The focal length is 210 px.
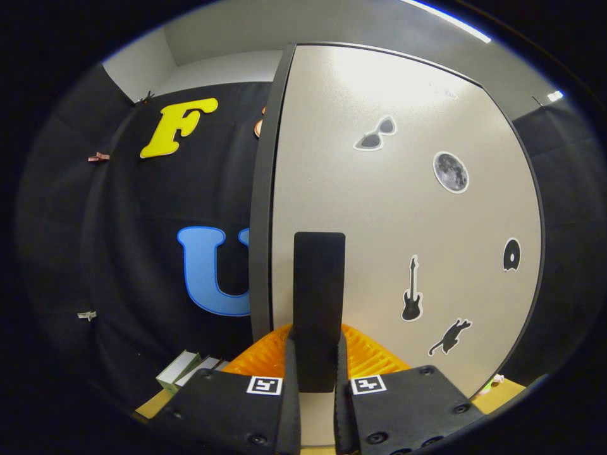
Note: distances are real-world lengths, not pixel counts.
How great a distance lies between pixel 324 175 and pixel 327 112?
0.251 feet

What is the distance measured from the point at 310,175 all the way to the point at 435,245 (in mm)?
120

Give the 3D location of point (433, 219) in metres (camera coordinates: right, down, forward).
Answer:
(0.107, -0.008, 0.142)

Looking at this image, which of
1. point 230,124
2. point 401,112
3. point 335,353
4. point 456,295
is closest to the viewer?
point 335,353

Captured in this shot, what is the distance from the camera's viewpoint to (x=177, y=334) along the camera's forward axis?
1.469ft

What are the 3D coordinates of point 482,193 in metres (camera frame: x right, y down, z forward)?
(0.178, -0.041, 0.141)

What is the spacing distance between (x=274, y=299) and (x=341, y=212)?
0.089 metres

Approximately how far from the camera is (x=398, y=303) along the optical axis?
0.447 ft

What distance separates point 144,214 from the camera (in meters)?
0.512

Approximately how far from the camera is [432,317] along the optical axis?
13.3 centimetres

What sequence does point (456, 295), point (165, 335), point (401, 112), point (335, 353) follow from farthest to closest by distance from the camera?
point (165, 335) > point (401, 112) > point (456, 295) > point (335, 353)

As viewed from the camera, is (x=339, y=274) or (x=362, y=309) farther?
(x=362, y=309)

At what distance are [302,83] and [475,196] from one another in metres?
0.221

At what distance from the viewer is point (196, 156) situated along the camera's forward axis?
55.2 cm

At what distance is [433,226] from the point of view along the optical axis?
0.141 metres

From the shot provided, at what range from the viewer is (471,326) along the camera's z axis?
0.419 feet

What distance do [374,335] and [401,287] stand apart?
0.163ft

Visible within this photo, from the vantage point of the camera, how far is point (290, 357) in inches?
3.32

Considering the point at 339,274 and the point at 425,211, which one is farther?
the point at 425,211

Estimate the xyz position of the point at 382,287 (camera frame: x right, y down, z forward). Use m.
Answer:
(0.060, 0.051, 0.138)

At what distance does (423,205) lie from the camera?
5.65 inches

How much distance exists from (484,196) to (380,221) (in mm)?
127

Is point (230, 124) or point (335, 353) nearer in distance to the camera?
point (335, 353)
